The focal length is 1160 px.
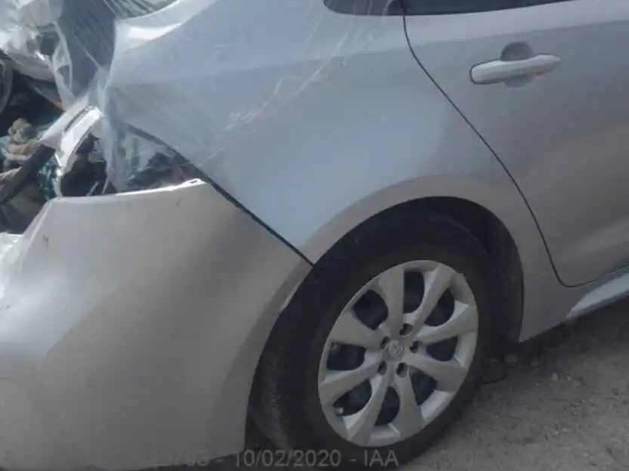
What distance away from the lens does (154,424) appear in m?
2.75

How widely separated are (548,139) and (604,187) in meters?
0.30

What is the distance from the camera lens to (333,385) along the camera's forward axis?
2916mm

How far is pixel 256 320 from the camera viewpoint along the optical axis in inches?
107

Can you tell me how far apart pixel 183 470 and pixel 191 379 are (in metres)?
0.64

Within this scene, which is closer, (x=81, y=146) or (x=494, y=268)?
(x=81, y=146)

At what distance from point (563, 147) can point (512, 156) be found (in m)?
0.19

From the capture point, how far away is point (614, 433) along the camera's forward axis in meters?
3.30

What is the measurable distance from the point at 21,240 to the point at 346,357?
2.77ft

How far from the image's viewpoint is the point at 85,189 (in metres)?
2.68

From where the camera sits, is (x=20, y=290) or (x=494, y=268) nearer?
(x=20, y=290)

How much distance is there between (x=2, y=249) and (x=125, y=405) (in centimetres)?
47

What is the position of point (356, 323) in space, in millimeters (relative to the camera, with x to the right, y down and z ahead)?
(106, 220, 2899)

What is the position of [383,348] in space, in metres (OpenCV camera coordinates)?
(0.18, 0.29, 2.99)

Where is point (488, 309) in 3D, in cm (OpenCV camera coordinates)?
(48, 21, 317)

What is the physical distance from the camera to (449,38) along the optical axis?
2.92 m

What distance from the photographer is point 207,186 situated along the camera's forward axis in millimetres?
2583

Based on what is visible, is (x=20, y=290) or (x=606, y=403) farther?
(x=606, y=403)

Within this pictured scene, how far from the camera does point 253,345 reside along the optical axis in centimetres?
277

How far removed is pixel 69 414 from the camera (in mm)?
2658

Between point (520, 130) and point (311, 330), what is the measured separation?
0.78 metres
